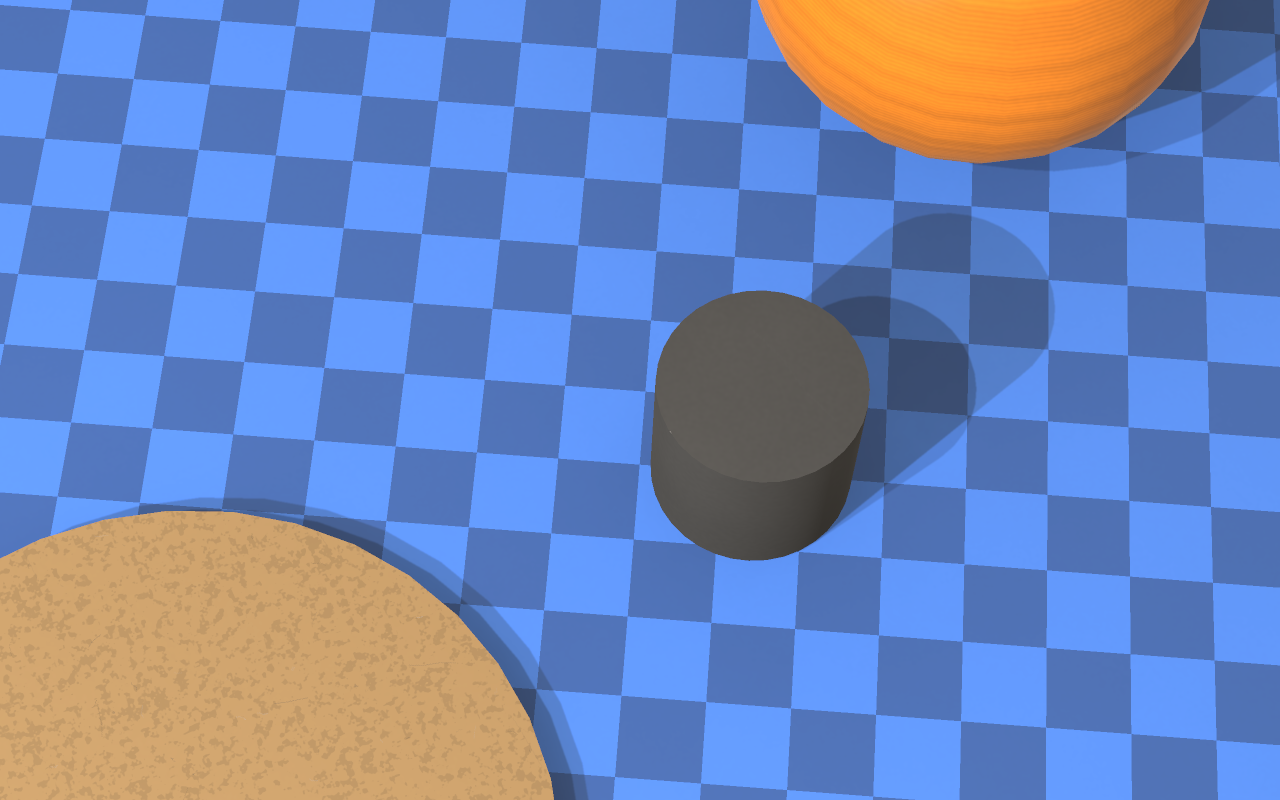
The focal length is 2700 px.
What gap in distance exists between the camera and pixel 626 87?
1.305ft

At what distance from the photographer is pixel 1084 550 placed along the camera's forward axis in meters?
0.367

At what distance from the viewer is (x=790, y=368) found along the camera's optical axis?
34.9 centimetres

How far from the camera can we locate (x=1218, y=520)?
1.212 feet

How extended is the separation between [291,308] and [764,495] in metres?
0.078

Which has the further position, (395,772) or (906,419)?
(906,419)

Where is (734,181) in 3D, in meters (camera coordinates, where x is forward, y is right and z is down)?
(0.391, 0.014, -0.032)

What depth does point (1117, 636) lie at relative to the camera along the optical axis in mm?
361

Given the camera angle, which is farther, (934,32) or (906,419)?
(906,419)

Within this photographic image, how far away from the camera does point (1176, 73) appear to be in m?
0.401

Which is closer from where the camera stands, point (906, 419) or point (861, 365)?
point (861, 365)

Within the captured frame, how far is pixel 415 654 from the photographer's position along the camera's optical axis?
354 mm

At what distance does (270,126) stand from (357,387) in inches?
1.76

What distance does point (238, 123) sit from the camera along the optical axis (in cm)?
39.4

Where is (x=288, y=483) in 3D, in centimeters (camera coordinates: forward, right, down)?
(36.9, -4.8, 1.1)

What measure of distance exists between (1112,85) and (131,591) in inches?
5.75

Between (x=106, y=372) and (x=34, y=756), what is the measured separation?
0.057m
